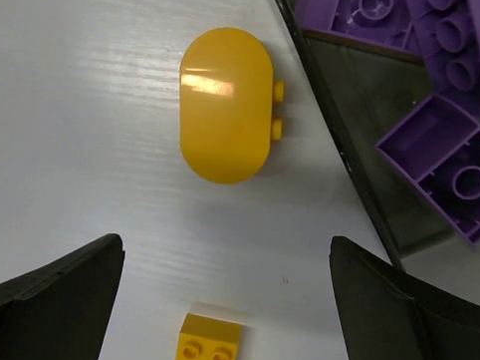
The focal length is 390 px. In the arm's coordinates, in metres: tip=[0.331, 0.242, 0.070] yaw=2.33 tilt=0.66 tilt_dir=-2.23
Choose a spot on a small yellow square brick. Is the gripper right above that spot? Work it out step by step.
Small yellow square brick: pixel (207, 351)
Going straight down, the gripper lands at: (241, 208)
Error right in the picture ≈ -0.016 m
Error up in the picture ≈ -0.073 m
Picture right, in the arm's axes = (cos(yaw), sin(yaw)) = (cos(2.33), sin(2.33)) = (-0.688, 0.725)
Picture up, in the arm's axes = (-sin(yaw), cos(yaw)) = (-0.725, -0.688)
Move = error right * picture right + error up * picture up = -0.016 * (-0.688, 0.725) + (-0.073) * (-0.725, -0.688) = (0.064, 0.039) m
Goal = tip + move = (0.331, 0.242) + (0.064, 0.039) = (0.395, 0.281) m
Length of the move = sqrt(0.064^2 + 0.039^2) = 0.075 m
Lined up (within 0.02 m)? 0.075 >= 0.02, so no
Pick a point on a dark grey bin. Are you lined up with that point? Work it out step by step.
Dark grey bin: pixel (362, 89)
Going straight down, the gripper lands at: (241, 208)
Error right in the picture ≈ 0.056 m
Error up in the picture ≈ 0.059 m
Picture right, in the arm's axes = (cos(yaw), sin(yaw)) = (cos(2.33), sin(2.33)) = (-0.688, 0.725)
Picture up, in the arm's axes = (-sin(yaw), cos(yaw)) = (-0.725, -0.688)
Move = error right * picture right + error up * picture up = 0.056 * (-0.688, 0.725) + 0.059 * (-0.725, -0.688) = (-0.081, 0.000) m
Goal = tip + move = (0.331, 0.242) + (-0.081, 0.000) = (0.250, 0.242) m
Length of the move = sqrt((-0.081)^2 + 0.000^2) = 0.081 m
Lined up (within 0.02 m)? 0.081 >= 0.02, so no
